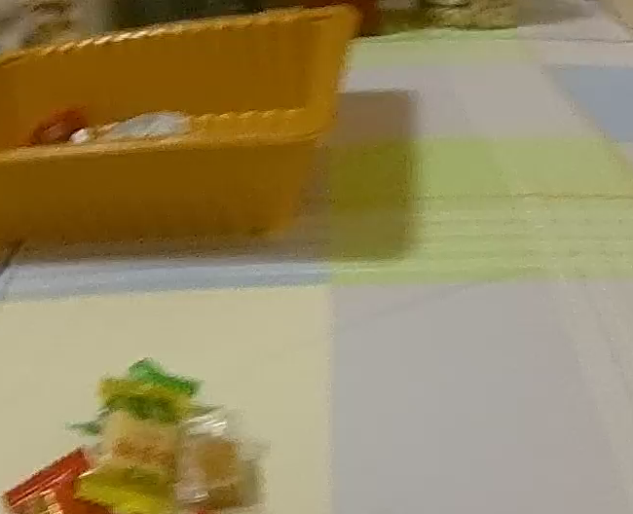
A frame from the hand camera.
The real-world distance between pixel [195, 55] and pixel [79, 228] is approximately 17.8cm.
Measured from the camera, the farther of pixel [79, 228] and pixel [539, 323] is pixel [79, 228].
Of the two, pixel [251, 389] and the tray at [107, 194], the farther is the tray at [107, 194].
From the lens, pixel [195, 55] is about 48.8cm away.
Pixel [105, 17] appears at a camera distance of 63.3cm.
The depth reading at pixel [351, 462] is 23.4cm.
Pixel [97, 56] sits 49.6cm from the camera.
